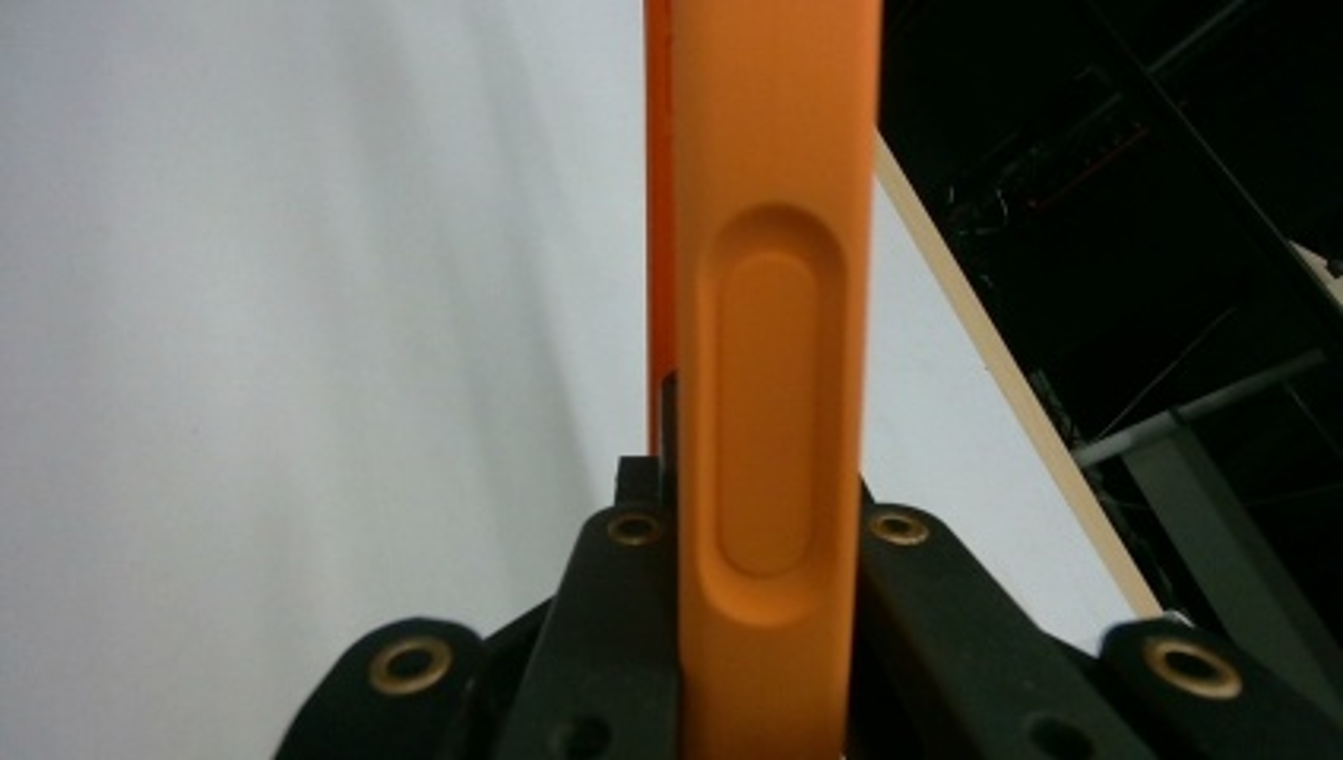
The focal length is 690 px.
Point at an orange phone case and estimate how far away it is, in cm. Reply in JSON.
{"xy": [771, 55], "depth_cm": 4.3}
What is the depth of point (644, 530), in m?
0.08
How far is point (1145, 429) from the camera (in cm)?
145.2
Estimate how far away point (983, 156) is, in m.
1.52
